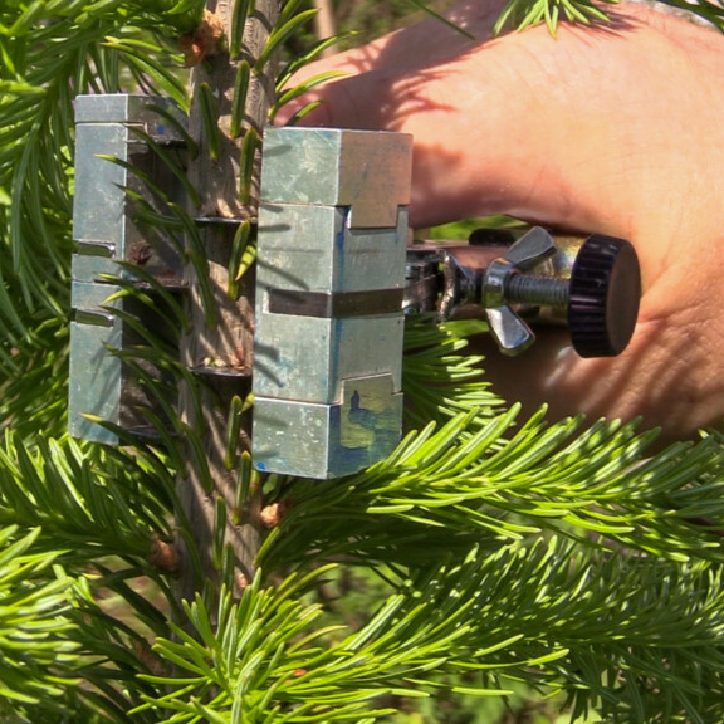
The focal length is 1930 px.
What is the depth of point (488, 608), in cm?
39.9
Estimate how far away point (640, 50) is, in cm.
49.0
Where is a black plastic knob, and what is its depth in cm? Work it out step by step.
Position in the image: (603, 297)
Opposite edges: (597, 356), (608, 236)
Size in pixels = √((608 - 597)² + (356 - 236)²) = 121 px
Real size ≈ 2.6 cm
Distance = focal length × real size / size in pixels = 1930 × 2.6 / 121 = 41.5 cm
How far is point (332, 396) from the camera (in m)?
0.368
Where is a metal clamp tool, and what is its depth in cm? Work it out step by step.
Position in the image: (351, 294)
Opposite edges: (77, 306), (637, 282)
Size in pixels = √((637 - 77)² + (306 - 282)²) = 561 px
Real size ≈ 10.9 cm
Distance = focal length × real size / size in pixels = 1930 × 10.9 / 561 = 37.5 cm
